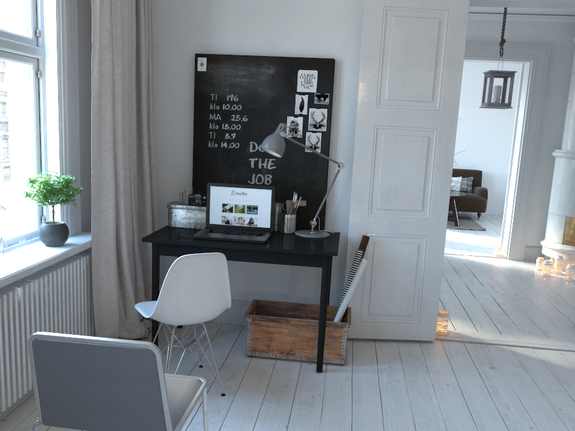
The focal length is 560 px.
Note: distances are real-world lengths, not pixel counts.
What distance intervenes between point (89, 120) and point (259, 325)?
65.7 inches

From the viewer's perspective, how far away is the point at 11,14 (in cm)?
289

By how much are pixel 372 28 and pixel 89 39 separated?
1.76 meters

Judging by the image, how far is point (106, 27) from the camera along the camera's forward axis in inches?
124

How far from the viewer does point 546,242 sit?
21.2 ft

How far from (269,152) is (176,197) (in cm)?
92

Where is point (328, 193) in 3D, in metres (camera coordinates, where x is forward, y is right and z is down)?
(3.73, 0.27, -0.15)

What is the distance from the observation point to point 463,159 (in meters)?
10.6

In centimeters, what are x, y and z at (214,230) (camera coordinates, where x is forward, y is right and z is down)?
(359, -46, 10)

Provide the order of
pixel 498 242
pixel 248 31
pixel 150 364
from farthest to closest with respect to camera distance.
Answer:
pixel 498 242
pixel 248 31
pixel 150 364

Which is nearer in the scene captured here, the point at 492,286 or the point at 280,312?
the point at 280,312

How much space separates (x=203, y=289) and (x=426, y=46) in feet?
6.94

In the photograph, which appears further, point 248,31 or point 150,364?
point 248,31

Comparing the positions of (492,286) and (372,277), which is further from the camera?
(492,286)

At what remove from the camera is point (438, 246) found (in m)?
3.85

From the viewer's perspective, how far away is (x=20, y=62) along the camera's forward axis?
116 inches

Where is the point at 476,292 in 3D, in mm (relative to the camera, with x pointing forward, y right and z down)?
(5321, 1786, 728)

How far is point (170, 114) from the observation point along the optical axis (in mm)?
4000

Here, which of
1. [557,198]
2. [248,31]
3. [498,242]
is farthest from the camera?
[498,242]

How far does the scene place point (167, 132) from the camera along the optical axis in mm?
4021

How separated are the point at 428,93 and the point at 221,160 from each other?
1.46m

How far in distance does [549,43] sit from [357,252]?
4.34 metres

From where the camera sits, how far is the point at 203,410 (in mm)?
2227
